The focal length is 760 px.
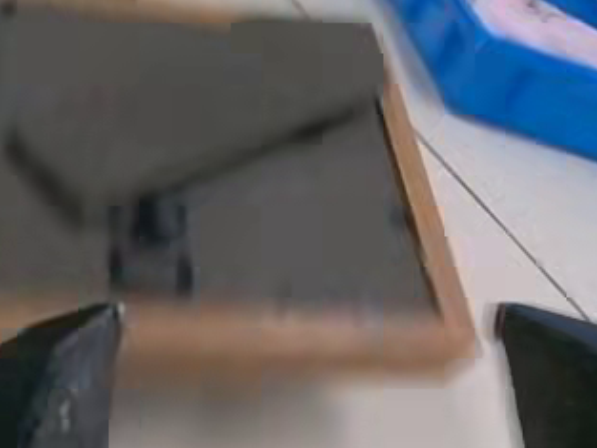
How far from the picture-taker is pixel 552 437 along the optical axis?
0.085 meters

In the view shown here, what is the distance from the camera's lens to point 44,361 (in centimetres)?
7.2

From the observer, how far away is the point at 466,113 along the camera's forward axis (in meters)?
0.501

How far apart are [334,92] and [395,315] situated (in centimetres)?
8.0

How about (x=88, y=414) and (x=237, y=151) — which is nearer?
(x=88, y=414)

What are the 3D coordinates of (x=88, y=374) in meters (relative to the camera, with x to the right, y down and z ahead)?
(-0.023, 0.016, 0.079)

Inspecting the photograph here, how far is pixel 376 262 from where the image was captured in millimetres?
204

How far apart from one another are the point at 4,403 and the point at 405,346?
134 mm

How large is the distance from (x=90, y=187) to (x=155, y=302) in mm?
36

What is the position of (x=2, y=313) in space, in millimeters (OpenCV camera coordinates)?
(-63, 19, 157)

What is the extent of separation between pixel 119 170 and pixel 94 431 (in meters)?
0.119

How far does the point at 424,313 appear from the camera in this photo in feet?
0.647

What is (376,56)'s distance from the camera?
0.836ft

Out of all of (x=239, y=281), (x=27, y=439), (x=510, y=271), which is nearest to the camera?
(x=27, y=439)

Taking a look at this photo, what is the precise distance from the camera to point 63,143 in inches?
7.54

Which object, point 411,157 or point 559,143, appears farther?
point 559,143

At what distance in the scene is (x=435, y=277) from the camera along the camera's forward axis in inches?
8.12

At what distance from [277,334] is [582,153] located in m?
0.416

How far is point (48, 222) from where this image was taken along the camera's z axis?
0.578 feet

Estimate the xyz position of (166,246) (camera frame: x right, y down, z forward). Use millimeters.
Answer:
(-32, 6, 184)

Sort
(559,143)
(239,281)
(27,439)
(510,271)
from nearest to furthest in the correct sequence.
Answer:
(27,439) → (239,281) → (510,271) → (559,143)

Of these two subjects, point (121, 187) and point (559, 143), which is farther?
point (559, 143)

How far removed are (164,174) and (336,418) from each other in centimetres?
9.0
